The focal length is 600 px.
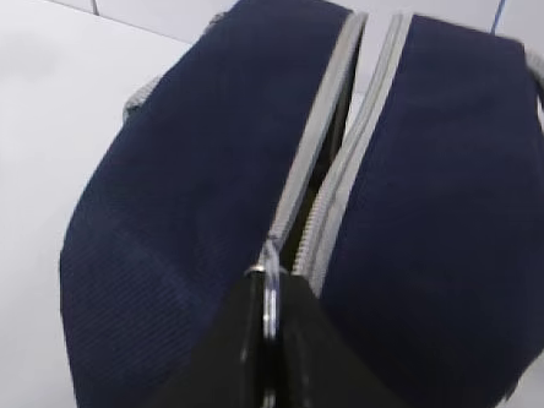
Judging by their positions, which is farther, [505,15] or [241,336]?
[505,15]

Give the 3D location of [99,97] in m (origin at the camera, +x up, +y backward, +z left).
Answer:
(0.101, -0.568, 0.163)

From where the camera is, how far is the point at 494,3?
0.434 meters

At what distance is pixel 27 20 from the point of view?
65.4 cm

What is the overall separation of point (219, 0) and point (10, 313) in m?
0.321

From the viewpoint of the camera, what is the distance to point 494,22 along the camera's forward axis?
0.443 metres

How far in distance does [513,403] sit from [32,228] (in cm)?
36.0

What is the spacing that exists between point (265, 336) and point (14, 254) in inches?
15.69

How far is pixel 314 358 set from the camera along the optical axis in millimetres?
86

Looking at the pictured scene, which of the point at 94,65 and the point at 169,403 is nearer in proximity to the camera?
the point at 169,403

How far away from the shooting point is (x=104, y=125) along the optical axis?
1.779 ft

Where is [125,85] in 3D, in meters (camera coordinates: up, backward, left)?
(0.115, -0.577, 0.141)

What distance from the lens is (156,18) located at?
1.990 ft

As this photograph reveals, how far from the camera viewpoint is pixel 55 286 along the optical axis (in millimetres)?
431

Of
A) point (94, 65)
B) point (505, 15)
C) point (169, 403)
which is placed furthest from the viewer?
point (94, 65)

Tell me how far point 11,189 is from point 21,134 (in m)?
0.068

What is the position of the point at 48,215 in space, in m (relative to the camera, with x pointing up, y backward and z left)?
(-0.009, -0.477, 0.176)

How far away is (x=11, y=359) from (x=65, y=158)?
18.5 centimetres

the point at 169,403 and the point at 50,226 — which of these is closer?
the point at 169,403

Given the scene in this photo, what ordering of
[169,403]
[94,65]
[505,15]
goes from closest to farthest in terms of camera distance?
[169,403] → [505,15] → [94,65]

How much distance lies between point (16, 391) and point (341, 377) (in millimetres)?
361

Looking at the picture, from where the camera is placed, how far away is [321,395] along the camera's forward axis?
77mm

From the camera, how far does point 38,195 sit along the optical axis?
19.36 inches
